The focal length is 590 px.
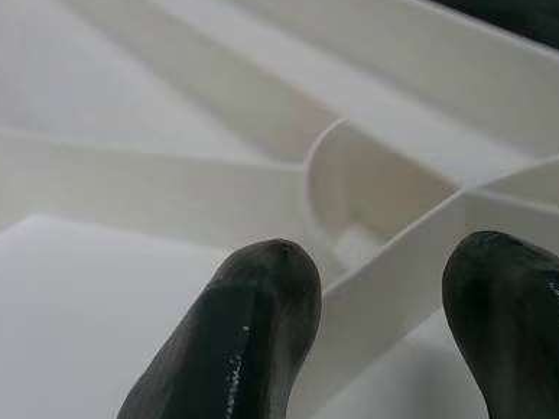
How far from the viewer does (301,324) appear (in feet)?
0.275

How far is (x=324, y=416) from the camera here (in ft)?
0.361

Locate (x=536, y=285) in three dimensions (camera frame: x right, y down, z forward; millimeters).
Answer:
(31, 9, 69)

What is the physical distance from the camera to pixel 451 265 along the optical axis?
0.096 meters

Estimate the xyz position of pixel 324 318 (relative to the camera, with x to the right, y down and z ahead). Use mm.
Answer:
(8, 20, 108)

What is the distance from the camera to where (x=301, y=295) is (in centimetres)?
8.5

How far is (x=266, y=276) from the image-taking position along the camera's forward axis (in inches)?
3.02

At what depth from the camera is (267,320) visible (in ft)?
0.236

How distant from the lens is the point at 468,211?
4.58 inches

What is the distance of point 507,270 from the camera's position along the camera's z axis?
0.074 m

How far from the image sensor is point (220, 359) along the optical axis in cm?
6.5
